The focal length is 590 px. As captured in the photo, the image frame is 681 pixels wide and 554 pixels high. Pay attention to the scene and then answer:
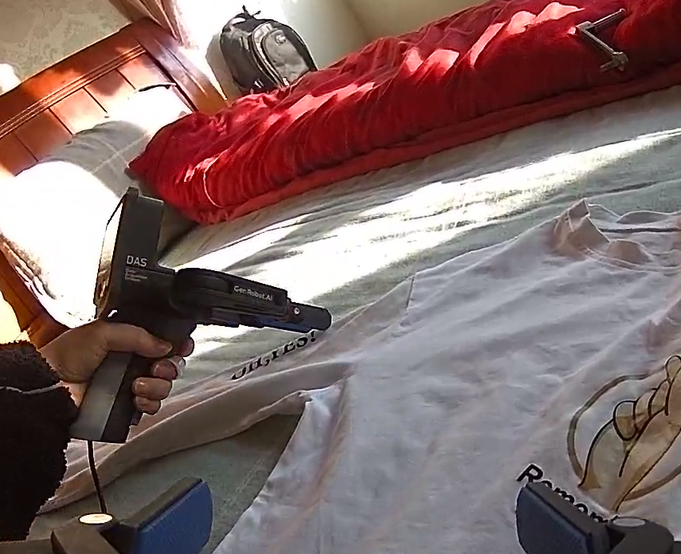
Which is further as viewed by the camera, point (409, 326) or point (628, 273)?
point (409, 326)

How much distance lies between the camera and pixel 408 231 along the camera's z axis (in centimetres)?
63.0

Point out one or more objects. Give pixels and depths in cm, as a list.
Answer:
- white T-shirt (666, 379): 25.8 cm
- backpack (263, 49): 186.5 cm

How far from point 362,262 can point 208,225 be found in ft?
2.455

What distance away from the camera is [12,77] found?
1.325 meters

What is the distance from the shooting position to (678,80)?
0.595 meters

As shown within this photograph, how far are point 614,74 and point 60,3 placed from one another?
1494mm

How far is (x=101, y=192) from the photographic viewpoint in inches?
48.83

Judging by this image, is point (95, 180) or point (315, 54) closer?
point (95, 180)

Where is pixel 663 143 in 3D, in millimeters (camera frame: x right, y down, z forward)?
(299, -133, 490)

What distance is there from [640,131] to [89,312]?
1.052 meters

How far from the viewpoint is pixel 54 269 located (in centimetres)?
113.7

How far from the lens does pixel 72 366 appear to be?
0.417 meters

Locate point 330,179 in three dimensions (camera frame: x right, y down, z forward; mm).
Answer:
(-18, -162, 985)

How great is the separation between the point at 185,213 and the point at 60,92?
520 mm

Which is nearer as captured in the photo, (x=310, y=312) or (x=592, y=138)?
(x=310, y=312)

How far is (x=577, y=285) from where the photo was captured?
1.228 feet

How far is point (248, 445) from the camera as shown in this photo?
423mm
